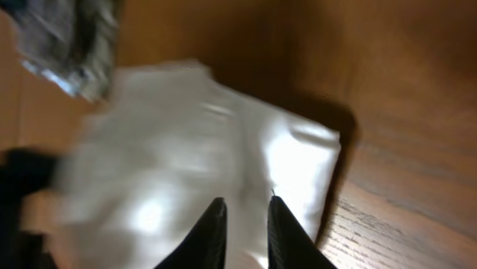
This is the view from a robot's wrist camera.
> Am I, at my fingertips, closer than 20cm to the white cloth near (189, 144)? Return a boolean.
True
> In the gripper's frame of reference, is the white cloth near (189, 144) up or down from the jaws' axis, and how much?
2.6cm down
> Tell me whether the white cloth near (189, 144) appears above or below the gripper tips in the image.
Above
